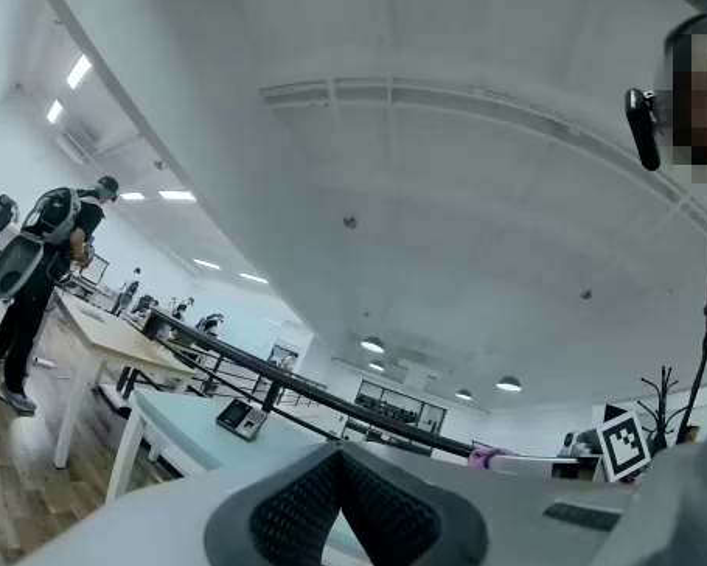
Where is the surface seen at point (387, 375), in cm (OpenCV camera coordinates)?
(106.5, 279.6, 674.5)

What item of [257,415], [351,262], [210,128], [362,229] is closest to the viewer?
[257,415]

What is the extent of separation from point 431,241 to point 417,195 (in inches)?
29.26

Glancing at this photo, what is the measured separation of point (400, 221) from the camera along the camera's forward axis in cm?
328.8

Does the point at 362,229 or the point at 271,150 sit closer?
the point at 271,150

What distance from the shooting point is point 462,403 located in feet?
20.620

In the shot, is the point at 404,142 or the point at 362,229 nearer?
the point at 404,142

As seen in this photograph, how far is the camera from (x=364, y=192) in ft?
10.278

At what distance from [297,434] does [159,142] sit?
248.9cm

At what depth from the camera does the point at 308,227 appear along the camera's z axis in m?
3.754

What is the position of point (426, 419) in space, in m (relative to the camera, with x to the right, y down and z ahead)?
(2.262, 4.038, 6.193)

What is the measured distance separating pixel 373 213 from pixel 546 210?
2168 mm

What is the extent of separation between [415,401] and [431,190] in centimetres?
608.4

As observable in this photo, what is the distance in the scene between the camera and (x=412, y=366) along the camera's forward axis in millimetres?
6393

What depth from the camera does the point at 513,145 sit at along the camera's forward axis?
6.380ft

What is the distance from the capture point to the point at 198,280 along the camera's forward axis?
618.6cm

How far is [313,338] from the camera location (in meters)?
5.999

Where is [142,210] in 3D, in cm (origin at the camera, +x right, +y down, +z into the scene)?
(-522.3, -202.4, 465.8)

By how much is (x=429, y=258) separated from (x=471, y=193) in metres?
1.229

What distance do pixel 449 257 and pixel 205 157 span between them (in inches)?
127.60

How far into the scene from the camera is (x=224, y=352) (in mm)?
1568

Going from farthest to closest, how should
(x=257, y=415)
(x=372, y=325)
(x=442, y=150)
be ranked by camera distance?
(x=372, y=325) > (x=442, y=150) > (x=257, y=415)

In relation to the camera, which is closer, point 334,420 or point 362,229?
point 362,229
